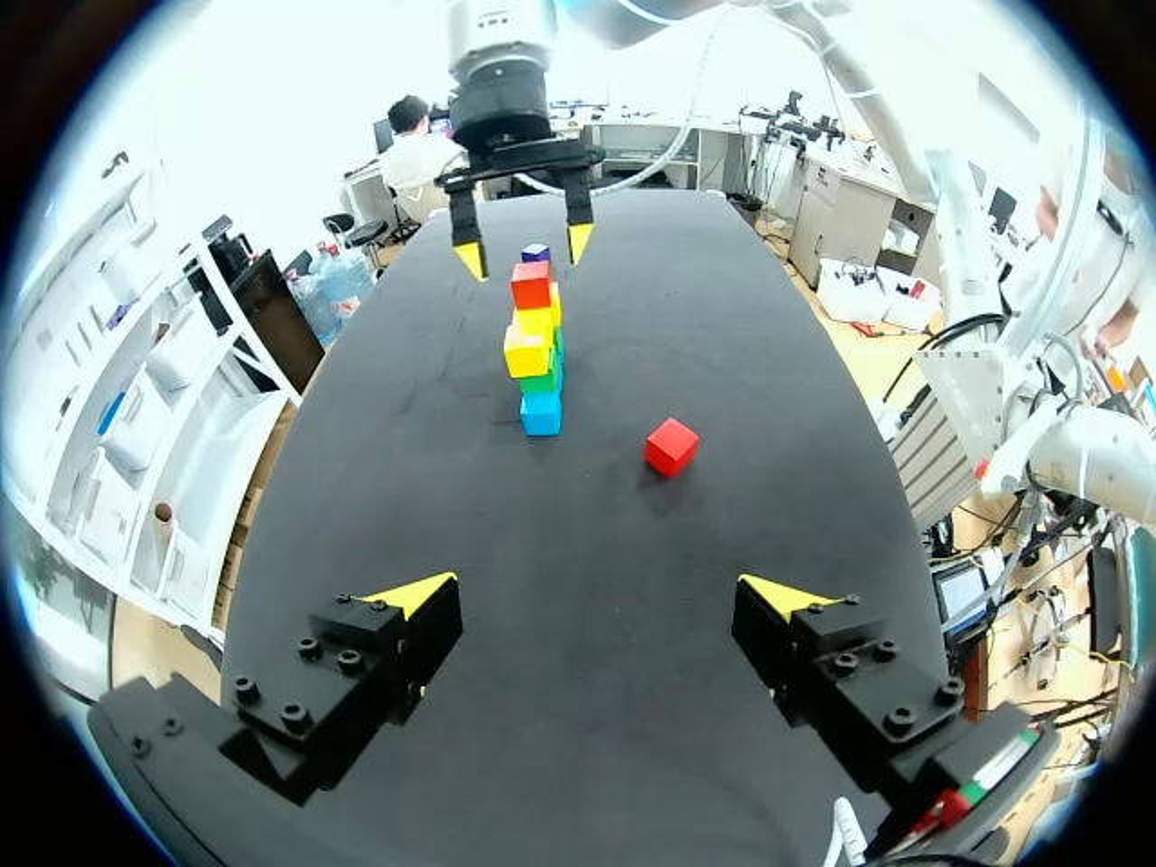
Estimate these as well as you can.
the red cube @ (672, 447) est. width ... 4.2 centimeters
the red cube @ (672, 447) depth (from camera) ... 29.2 centimeters
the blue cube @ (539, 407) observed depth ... 31.8 centimeters
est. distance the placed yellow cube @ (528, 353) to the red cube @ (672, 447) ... 13.2 centimeters
